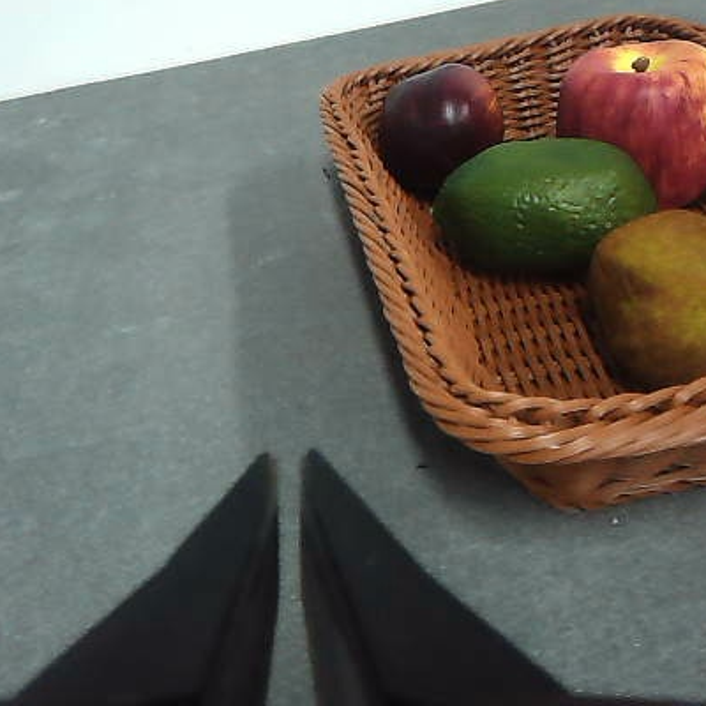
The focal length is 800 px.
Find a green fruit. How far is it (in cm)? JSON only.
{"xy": [542, 203], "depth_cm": 30.7}
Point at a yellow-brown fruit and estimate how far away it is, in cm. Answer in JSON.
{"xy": [692, 299], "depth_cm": 24.6}
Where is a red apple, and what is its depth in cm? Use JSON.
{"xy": [648, 106], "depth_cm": 32.6}
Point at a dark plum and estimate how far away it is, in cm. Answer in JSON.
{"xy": [436, 122], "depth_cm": 38.0}
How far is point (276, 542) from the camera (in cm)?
10.9
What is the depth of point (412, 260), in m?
0.28
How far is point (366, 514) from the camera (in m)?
0.10
